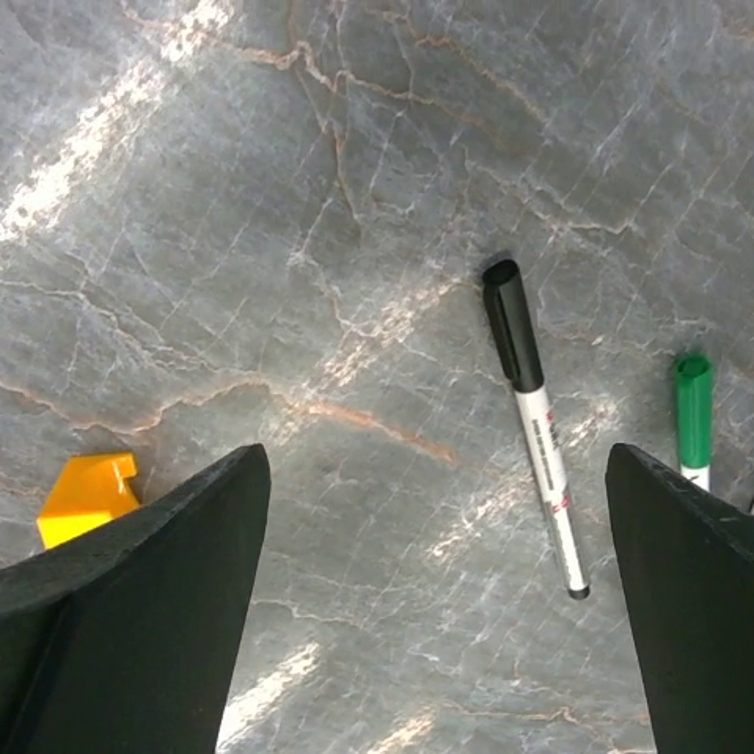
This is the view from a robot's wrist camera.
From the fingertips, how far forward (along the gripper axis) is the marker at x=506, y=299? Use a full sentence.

Along the tool axis, the marker at x=506, y=299 sits beyond the tool tip by 6.5cm.

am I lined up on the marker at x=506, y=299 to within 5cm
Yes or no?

Yes.

